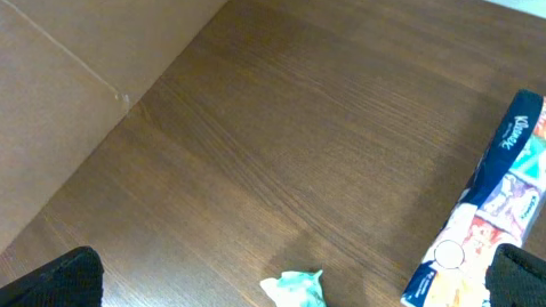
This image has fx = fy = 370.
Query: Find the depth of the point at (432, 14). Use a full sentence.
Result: Seen from the camera, the point at (432, 14) lies at a depth of 0.525 m.
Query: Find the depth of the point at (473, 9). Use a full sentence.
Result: Seen from the camera, the point at (473, 9) lies at a depth of 0.507 m.
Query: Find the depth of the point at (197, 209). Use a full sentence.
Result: Seen from the camera, the point at (197, 209) lies at a depth of 0.516 m.
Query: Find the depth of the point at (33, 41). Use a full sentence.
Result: Seen from the camera, the point at (33, 41) lies at a depth of 0.474 m.
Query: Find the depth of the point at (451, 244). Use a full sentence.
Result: Seen from the camera, the point at (451, 244) lies at a depth of 0.345 m.
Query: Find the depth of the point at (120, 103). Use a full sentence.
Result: Seen from the camera, the point at (120, 103) lies at a depth of 0.611 m.
